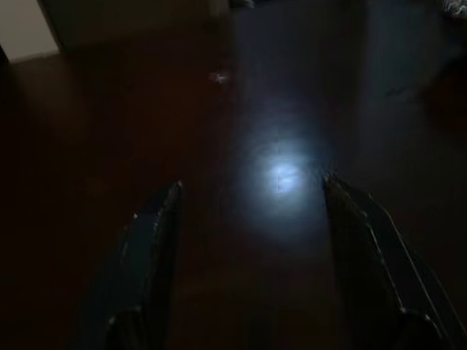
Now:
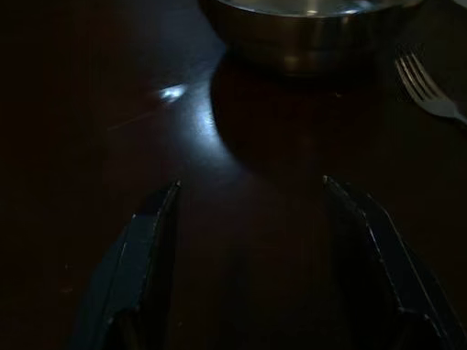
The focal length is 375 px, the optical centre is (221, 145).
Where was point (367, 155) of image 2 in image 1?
out of view
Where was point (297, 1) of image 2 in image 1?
out of view
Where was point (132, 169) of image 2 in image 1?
[461, 142]
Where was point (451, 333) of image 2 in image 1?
on the gripper
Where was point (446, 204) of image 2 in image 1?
out of view
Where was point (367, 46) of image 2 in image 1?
out of view
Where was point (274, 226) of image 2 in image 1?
out of view
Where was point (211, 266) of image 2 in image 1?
out of view
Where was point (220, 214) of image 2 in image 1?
out of view
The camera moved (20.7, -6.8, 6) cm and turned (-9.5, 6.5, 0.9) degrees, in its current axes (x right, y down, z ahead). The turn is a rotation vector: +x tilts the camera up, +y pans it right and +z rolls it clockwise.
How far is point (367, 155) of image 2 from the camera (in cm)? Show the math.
Match in image 1: out of view, so can't triangulate
Estimated depth ~ 23.3 cm
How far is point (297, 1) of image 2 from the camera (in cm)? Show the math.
Match in image 1: out of view, so can't triangulate
Estimated depth ~ 30.9 cm
